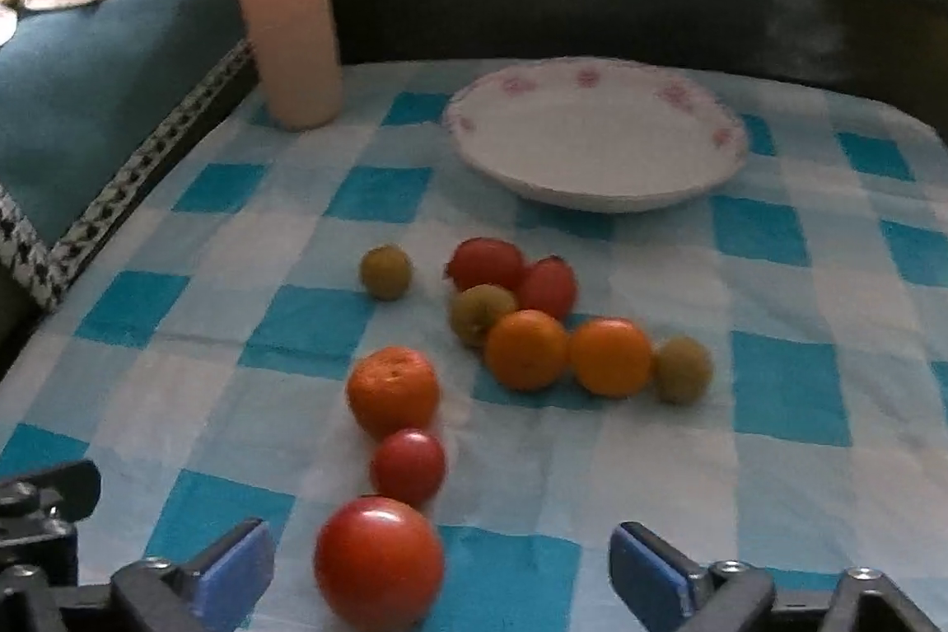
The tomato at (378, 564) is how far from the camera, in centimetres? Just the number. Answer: 17.6
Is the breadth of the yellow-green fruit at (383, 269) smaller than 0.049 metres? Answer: yes
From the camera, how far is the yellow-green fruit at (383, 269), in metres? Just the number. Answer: 0.284
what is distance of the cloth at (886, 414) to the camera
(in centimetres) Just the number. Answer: 21.7
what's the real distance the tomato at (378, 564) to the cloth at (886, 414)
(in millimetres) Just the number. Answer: 222
